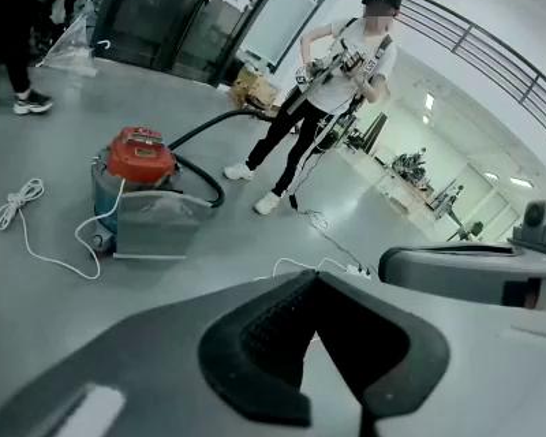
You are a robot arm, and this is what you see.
How far is the surface at (206,118) from me, looking through this camera in m? No need to be exact. -> Approx. 1.9 m
Straight-line distance, the surface at (313,183) to the surface at (412,29) in m? No need to be exact. -> Approx. 3.8 m
Next: the surface at (307,206) or the surface at (199,191), which is closer to the camera? -> The surface at (199,191)
Camera-to-surface at (251,198) range in m? No need to be exact. -> Approx. 1.5 m
Find the distance between the surface at (313,183) and the camera. Use m. No need to be exact. -> Approx. 2.2 m
I'd like the distance from the camera to the surface at (172,238). Use m. No need to be exact. -> Approx. 0.8 m
Looking at this photo, what's the depth of the surface at (412,29) in m? No need to be exact. -> Approx. 2.3 m
